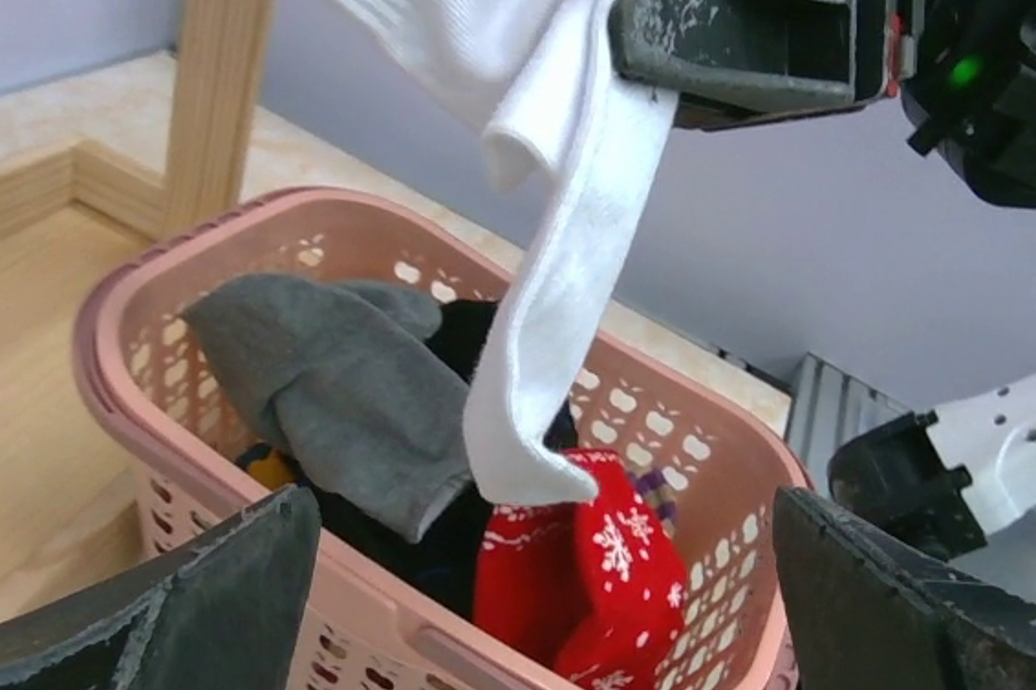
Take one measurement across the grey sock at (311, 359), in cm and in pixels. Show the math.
Real size ≈ 12.4 cm
Endpoints: (234, 280), (451, 502)
Size in the image = √((451 - 234)² + (502 - 280)²) = 310 px
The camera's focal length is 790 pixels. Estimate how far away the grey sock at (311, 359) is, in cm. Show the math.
Depth = focal length × real size / size in the image = 790 × 12.4 / 310 = 31.6 cm
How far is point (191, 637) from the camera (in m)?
0.10
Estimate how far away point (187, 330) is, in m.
0.34
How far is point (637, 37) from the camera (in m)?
0.15
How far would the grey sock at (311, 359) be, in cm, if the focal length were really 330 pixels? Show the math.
Depth = focal length × real size / size in the image = 330 × 12.4 / 310 = 13.2 cm
